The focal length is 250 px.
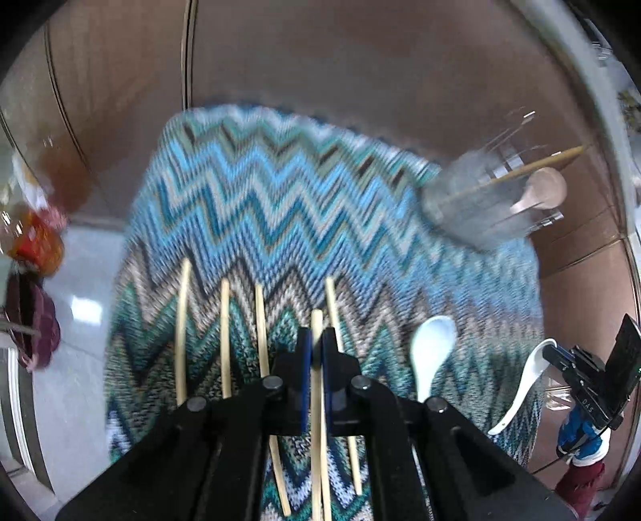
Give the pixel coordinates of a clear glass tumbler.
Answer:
(481,200)

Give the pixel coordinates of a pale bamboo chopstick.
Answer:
(317, 401)

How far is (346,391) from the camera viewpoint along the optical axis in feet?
0.263

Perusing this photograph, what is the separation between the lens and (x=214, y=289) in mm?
170

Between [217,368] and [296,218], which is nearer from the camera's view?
[217,368]

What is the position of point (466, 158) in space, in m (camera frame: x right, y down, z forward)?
(0.155, -0.116, 0.204)

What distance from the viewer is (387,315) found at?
0.686 feet

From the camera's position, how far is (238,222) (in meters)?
0.193

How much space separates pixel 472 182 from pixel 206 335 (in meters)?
0.270

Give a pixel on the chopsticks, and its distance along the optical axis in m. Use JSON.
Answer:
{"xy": [182, 333], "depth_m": 0.151}

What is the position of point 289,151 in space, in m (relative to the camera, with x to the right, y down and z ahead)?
(-0.029, -0.123, 0.236)

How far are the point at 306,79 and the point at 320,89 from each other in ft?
0.072

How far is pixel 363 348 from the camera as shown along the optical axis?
19.2 cm

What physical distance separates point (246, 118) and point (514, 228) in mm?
342

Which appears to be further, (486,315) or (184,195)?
(486,315)

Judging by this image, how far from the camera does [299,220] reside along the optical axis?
0.212 metres

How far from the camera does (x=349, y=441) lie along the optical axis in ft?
0.523

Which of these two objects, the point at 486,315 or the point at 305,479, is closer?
the point at 305,479

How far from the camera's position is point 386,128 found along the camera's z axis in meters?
0.274

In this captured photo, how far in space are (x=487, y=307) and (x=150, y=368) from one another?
357 mm

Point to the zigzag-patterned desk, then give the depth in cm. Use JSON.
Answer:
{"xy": [261, 209], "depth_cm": 20.3}
